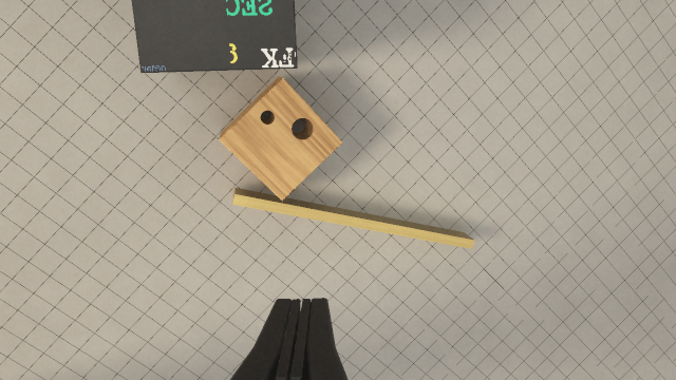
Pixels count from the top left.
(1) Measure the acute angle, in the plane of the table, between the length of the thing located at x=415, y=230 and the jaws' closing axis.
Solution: 15 deg
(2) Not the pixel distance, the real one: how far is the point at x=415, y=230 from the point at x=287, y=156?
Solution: 13.0 cm
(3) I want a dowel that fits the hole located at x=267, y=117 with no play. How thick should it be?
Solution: 1.0 cm
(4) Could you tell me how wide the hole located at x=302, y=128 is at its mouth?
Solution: 1.6 cm
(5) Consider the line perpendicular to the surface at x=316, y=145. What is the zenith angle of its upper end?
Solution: 0 deg
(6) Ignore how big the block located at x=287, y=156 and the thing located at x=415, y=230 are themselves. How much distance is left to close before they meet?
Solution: 0.6 cm
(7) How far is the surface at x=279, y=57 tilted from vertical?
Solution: 90 deg
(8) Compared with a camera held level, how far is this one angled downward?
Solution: 72 deg
